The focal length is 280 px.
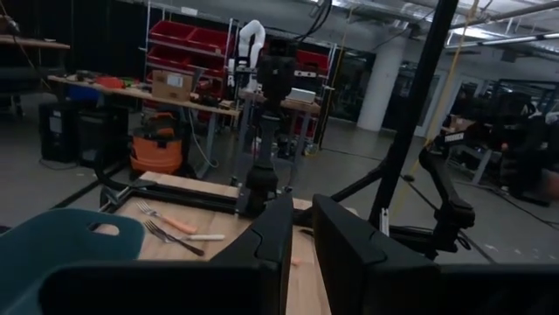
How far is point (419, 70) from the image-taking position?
0.724m

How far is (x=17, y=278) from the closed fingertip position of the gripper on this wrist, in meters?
0.576

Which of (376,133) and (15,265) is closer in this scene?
(15,265)

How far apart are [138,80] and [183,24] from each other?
1.101 metres

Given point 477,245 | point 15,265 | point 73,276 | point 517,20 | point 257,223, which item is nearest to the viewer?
point 73,276

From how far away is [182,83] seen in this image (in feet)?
9.105

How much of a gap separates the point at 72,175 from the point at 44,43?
6.158 feet

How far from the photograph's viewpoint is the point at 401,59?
5259 millimetres

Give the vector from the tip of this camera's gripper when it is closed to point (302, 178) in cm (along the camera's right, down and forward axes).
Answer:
(23.5, 18.2, 317.3)

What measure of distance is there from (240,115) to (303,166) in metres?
1.142

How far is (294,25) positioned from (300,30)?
131 mm

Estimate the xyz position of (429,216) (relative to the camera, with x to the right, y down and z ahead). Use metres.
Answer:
(1.668, 0.630, 3.171)

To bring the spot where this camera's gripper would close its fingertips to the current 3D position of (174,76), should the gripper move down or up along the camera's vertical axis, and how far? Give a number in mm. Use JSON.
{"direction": "up", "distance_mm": 838}

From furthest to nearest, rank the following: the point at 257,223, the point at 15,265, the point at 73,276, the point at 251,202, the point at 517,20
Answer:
the point at 517,20 > the point at 251,202 > the point at 15,265 > the point at 257,223 > the point at 73,276

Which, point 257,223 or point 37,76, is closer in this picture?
point 257,223

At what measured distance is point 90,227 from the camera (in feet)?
1.730

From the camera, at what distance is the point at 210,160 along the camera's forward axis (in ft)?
10.640

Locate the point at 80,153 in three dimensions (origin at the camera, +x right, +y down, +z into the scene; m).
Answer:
(-1.982, -0.070, 2.767)

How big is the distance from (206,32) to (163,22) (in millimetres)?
587

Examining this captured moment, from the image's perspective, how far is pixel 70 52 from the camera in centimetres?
373.5

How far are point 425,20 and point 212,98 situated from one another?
412.4cm

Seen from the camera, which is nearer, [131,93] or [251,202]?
[251,202]

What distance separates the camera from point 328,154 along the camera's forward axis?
4439 millimetres

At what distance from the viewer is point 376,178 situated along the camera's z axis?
80.2 cm

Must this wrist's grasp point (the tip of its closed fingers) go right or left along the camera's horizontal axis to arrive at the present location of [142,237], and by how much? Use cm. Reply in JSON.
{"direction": "left", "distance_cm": 25.7}

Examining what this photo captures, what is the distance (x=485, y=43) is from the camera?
4.708 m

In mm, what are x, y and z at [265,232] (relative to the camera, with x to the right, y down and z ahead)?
(-4, 18, 72)
